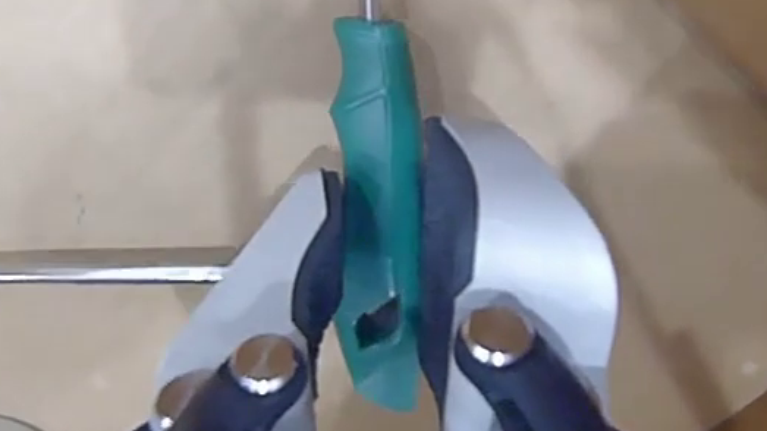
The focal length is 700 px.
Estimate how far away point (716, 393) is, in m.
0.16
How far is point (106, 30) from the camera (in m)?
0.13
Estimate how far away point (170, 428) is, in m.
0.08
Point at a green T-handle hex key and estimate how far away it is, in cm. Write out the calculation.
Location: (374, 112)
Edges: (344, 173), (420, 171)
Size in pixels = √((420 - 344)² + (173 - 171)²) = 76 px
True size ≈ 1.3 cm
Depth = focal length · true size / size in pixels = 700 · 1.3 / 76 = 12.0 cm
